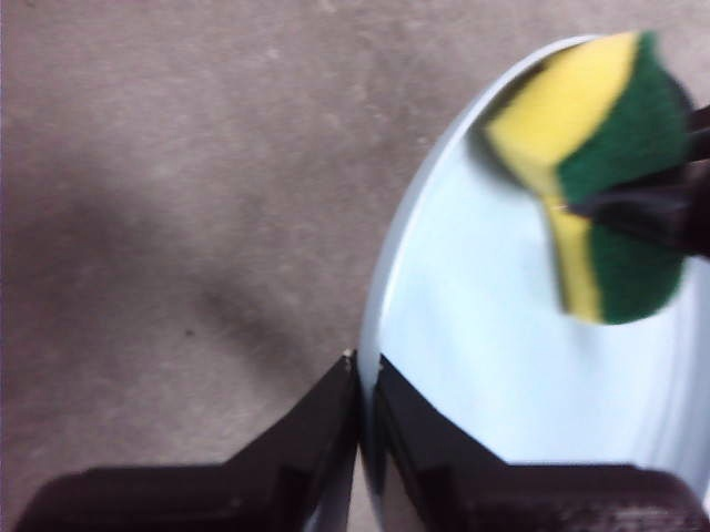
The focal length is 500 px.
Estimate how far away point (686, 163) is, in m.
0.172
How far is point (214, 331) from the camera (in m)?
0.299
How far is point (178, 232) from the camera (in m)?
0.312
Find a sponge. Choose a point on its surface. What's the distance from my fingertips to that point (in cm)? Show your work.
Where the fingertips would meet: at (367, 387), depth ≈ 12.3 cm
Sponge: at (595, 122), depth ≈ 15.7 cm
Ahead = object depth − fingertip depth = 15.7 − 12.3 = 3.4 cm
Right of the fingertips ≈ 7.1 cm
Down from the fingertips ≈ -7.4 cm
Straight-line distance = √(ahead² + right² + down²) = √(3.4² + 7.1² + (-7.4)²) = 10.8 cm
